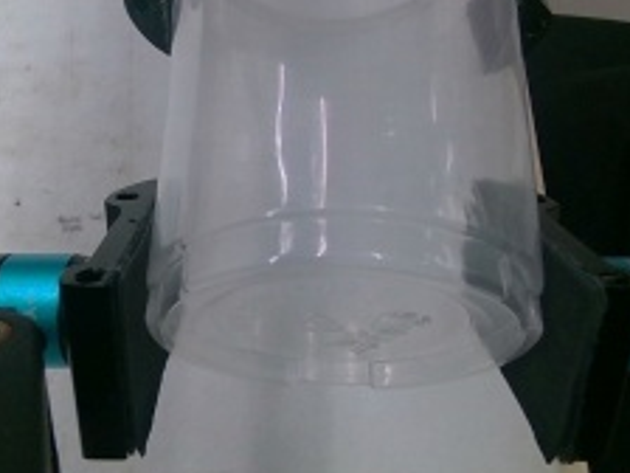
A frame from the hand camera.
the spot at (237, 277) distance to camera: 78 mm
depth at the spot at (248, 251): 78 mm
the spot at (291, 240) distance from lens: 77 mm
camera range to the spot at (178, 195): 85 mm
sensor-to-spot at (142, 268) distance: 87 mm
